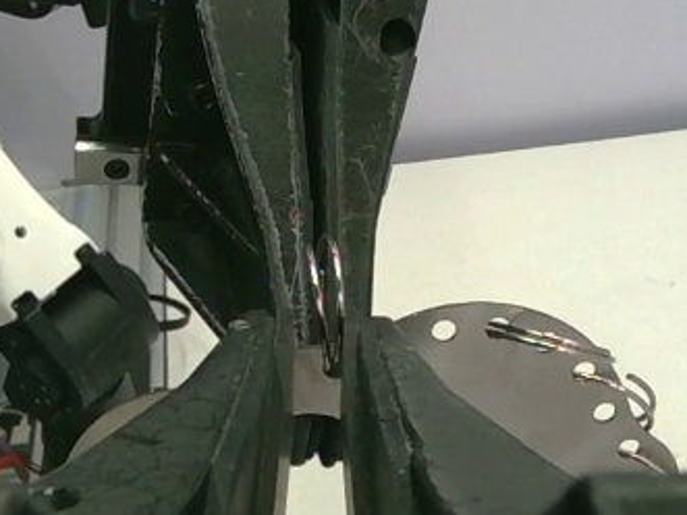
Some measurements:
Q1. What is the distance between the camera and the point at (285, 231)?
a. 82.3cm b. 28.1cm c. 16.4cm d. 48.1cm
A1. c.

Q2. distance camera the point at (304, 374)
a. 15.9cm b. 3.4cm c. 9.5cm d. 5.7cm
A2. a.

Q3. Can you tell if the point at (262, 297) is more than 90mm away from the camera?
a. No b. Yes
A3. b.

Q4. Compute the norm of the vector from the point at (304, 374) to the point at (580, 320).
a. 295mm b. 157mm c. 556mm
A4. c.

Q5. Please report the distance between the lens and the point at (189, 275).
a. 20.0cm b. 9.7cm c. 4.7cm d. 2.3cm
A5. a.

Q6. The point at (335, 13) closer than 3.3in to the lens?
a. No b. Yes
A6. a.

